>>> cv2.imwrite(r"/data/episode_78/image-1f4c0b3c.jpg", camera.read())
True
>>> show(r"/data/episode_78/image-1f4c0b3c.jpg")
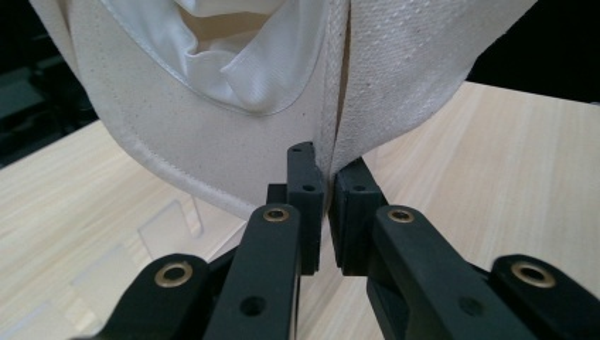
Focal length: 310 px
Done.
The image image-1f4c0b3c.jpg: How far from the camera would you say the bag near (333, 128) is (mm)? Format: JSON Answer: {"value_mm": 90}
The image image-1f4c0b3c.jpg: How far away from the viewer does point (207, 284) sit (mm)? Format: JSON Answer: {"value_mm": 61}
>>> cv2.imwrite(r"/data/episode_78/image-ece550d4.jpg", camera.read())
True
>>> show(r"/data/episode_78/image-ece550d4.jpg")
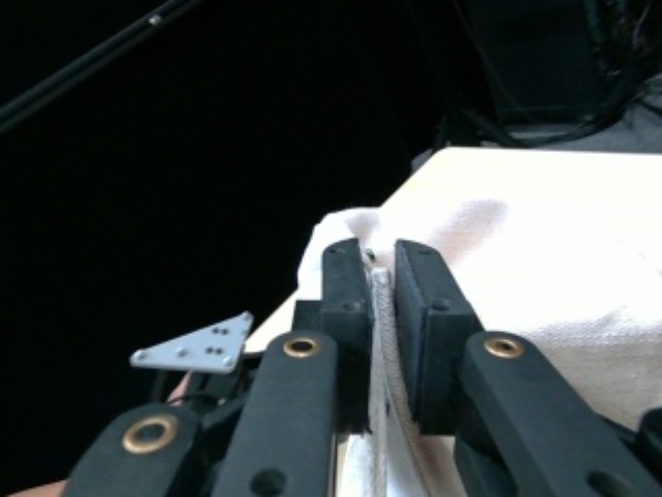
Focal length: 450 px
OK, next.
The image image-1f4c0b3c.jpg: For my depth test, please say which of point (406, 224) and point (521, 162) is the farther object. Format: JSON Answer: {"value": "point (521, 162)"}
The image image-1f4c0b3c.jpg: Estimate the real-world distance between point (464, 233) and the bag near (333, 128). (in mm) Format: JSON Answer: {"value_mm": 201}
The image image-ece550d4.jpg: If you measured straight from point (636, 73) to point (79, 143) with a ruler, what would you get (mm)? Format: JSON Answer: {"value_mm": 1835}
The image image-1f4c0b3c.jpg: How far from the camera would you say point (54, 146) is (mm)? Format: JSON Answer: {"value_mm": 372}
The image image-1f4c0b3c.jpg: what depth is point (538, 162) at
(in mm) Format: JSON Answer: {"value_mm": 293}
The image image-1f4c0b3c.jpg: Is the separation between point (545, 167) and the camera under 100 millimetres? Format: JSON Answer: {"value": false}
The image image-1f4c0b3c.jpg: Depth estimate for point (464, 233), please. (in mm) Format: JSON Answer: {"value_mm": 239}
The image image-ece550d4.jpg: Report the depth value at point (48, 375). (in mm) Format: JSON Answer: {"value_mm": 1088}
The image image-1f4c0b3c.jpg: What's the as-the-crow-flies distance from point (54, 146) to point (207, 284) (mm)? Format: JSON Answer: {"value_mm": 423}
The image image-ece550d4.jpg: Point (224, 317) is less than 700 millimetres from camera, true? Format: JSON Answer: {"value": false}
